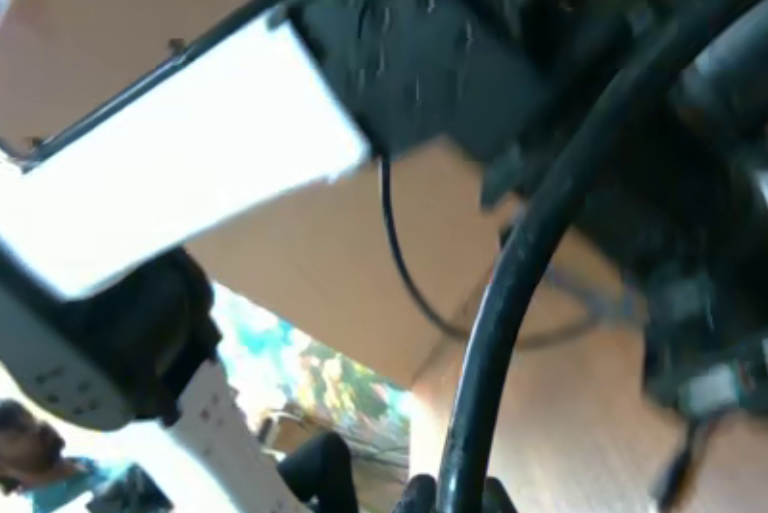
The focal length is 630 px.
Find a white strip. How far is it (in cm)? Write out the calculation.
Position in the image: (239, 131)
Edges: (126, 108), (204, 229)
Span in the image = sqrt((204 - 126)**2 + (229 - 108)**2) = 144 px
Actual span ~ 4.8 cm
Distance = focal length * actual span / span in the image = 630 * 4.8 / 144 = 21.0 cm
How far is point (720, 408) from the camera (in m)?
0.248
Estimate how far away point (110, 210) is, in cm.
23.6
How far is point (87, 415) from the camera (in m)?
0.303
